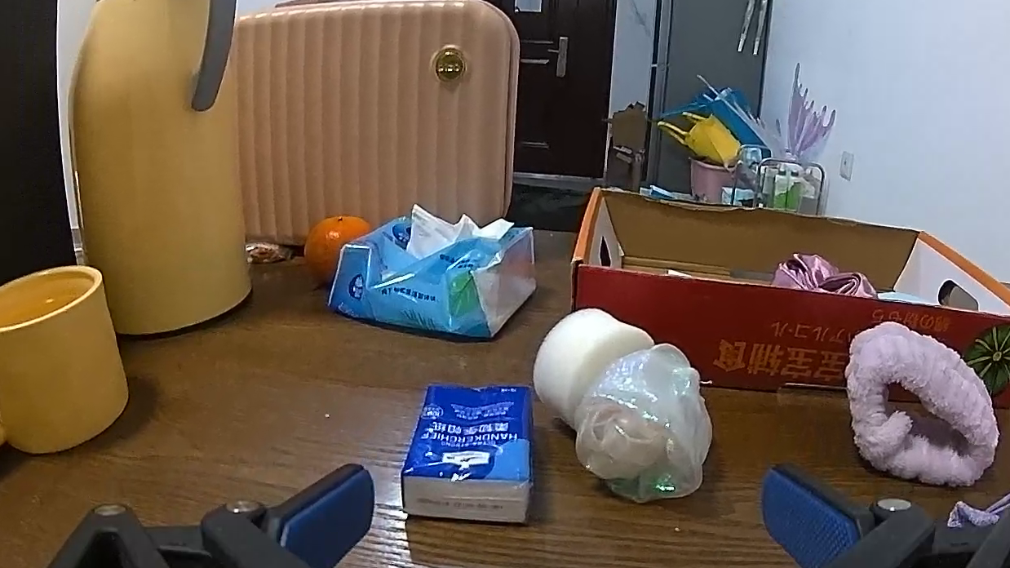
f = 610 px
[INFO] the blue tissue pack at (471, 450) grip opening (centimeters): 5
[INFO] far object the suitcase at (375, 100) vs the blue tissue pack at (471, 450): suitcase
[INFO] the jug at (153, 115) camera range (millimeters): 317
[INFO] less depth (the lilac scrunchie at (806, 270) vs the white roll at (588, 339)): white roll
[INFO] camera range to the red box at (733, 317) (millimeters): 345
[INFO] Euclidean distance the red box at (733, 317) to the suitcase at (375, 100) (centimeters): 35
